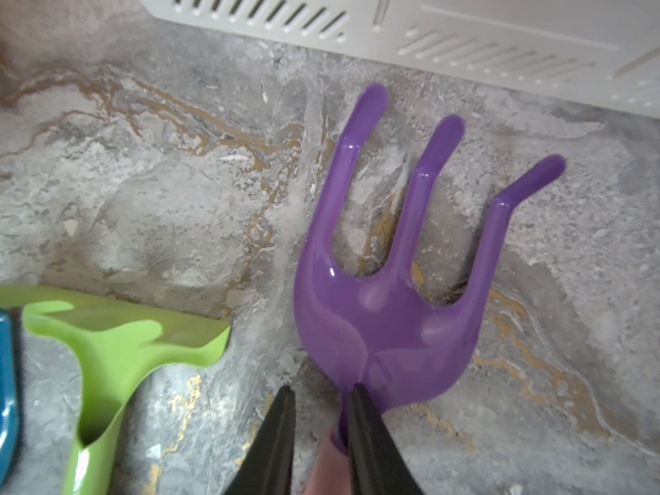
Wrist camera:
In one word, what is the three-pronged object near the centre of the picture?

Rake

Not the pixel distance, the real one: how far is the purple hand rake at (376, 325) from the lime-green rake at (115, 338)?

91 millimeters.

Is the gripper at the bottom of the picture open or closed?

It is partly open.

Is distance camera to the purple hand rake at (376, 325) smaller than 54 millimeters? Yes or no?

No.

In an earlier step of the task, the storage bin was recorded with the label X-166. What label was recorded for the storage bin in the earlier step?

The label X-166.

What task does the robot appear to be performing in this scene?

The robot appears to be reaching to pick up a purple hand rake.

